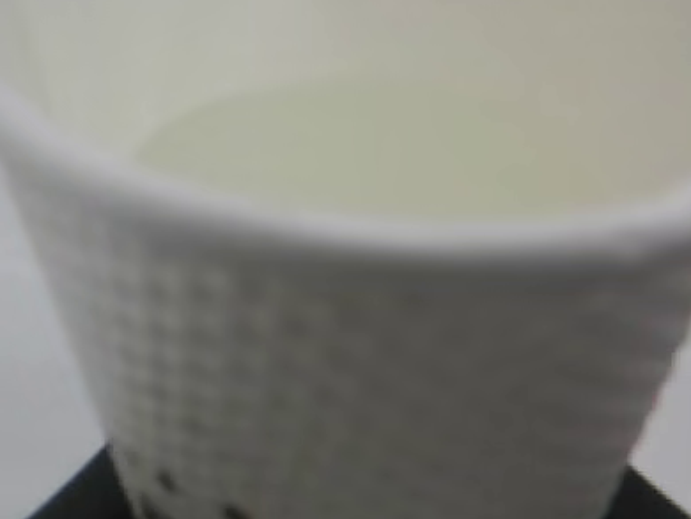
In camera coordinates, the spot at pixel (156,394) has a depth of 6.8 cm.
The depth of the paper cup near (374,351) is 5.7 cm.
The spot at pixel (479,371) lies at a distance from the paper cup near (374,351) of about 0.8 cm.
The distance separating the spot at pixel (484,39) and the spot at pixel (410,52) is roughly 1.0 cm.
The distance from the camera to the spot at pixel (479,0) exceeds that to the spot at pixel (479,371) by 5.3 cm.
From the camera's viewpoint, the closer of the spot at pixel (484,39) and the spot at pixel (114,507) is the spot at pixel (114,507).
